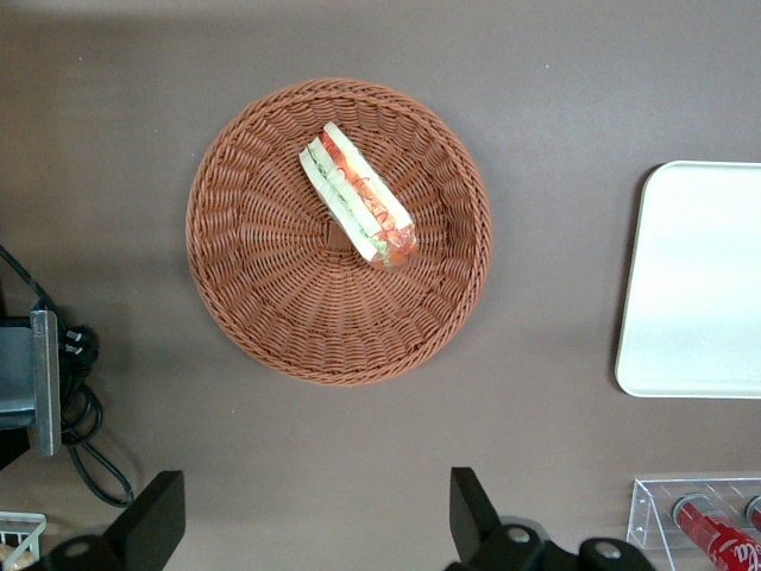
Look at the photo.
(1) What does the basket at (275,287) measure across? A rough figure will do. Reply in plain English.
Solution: To fit around the basket at (275,287), the fingers should spread 29 centimetres.
